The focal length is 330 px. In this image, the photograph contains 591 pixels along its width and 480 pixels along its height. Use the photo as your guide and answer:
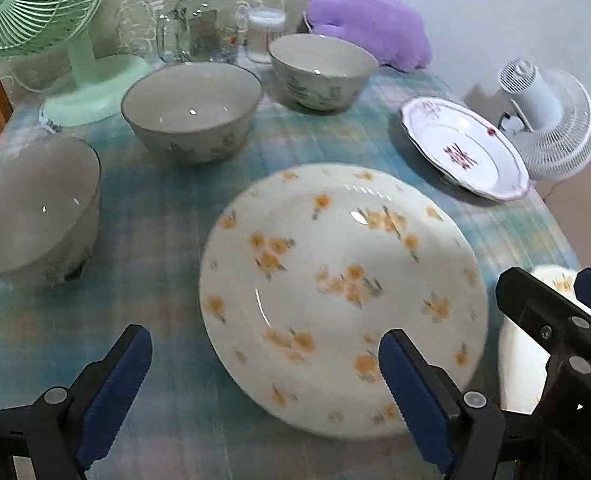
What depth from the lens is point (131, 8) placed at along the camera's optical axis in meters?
0.360

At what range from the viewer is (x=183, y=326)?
8.31 inches

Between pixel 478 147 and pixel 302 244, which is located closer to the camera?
pixel 302 244

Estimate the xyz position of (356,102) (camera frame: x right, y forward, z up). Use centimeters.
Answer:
(8.2, 39.8, 17.9)

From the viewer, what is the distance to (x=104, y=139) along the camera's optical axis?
1.017 feet

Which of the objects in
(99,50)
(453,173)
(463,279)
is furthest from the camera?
(99,50)

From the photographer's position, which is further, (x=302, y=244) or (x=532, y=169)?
(x=532, y=169)

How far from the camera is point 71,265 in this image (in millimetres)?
182

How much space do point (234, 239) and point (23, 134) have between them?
35.7 centimetres

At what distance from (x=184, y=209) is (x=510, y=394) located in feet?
0.955

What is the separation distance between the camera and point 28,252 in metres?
0.198

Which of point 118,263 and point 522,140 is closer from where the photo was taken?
point 118,263

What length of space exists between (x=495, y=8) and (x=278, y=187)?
698 millimetres

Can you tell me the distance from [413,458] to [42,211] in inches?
13.31

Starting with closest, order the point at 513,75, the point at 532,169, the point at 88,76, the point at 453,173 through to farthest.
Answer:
the point at 453,173, the point at 88,76, the point at 513,75, the point at 532,169

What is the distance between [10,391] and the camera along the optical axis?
153mm

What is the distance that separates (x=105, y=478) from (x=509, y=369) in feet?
0.907

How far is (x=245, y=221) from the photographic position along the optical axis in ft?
0.747

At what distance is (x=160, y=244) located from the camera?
0.804 feet

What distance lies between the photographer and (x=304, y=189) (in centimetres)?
25.5

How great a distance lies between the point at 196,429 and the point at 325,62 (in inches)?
16.09

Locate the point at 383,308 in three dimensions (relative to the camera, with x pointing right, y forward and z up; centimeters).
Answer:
(6.5, 23.1, -5.0)

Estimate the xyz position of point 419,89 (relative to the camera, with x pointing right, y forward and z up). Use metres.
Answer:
(0.201, 0.454, 0.235)
